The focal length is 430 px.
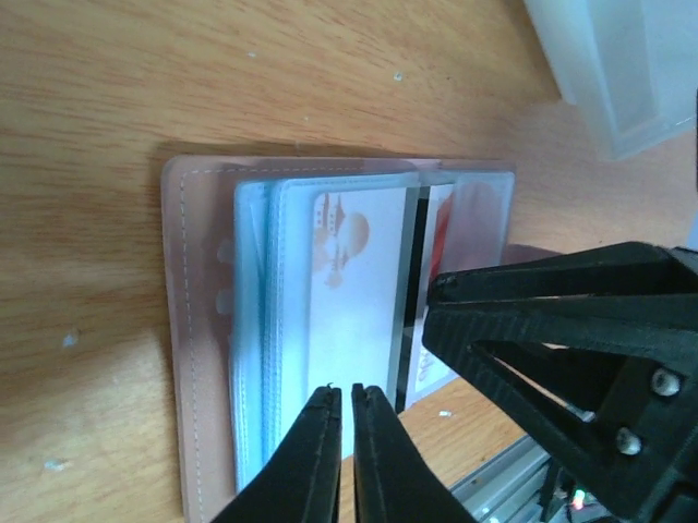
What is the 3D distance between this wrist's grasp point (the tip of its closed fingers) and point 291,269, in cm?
3.6

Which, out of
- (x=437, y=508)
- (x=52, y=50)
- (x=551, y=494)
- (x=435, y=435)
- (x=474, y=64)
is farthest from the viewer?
(x=551, y=494)

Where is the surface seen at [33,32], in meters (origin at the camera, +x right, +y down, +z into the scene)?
(-0.054, -0.039, 0.073)

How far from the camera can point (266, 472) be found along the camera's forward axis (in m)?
0.060

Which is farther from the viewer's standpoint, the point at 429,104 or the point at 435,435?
the point at 435,435

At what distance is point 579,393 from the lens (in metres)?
0.159

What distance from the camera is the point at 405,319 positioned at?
150 mm

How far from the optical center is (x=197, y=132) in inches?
3.79

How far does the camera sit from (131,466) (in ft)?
0.348

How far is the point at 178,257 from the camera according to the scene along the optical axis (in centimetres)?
10.0

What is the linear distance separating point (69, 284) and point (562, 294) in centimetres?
14.7

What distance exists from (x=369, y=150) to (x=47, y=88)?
84 mm

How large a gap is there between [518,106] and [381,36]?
0.300 feet

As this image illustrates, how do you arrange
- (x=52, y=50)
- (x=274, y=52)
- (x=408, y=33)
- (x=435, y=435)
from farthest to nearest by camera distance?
(x=435, y=435) > (x=408, y=33) > (x=274, y=52) > (x=52, y=50)

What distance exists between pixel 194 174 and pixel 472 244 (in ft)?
0.385

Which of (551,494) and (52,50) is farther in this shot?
(551,494)

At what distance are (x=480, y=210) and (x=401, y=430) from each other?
12.1 centimetres

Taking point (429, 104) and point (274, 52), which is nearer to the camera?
point (274, 52)

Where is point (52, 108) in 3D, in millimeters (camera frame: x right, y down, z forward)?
(-53, -27, 77)

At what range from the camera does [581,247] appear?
29.5 cm

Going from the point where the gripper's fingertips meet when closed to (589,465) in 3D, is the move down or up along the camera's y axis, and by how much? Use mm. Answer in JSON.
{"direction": "down", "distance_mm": 25}

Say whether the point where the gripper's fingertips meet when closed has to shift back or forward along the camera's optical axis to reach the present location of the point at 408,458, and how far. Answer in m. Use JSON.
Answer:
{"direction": "back", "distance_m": 0.032}

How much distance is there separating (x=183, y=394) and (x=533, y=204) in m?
0.193

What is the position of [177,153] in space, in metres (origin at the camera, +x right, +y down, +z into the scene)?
(-0.037, -0.023, 0.094)

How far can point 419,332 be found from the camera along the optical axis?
0.161 metres

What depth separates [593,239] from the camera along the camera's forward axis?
1.011 feet

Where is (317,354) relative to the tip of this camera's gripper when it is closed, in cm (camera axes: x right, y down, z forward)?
(-0.9, -0.6, 2.8)
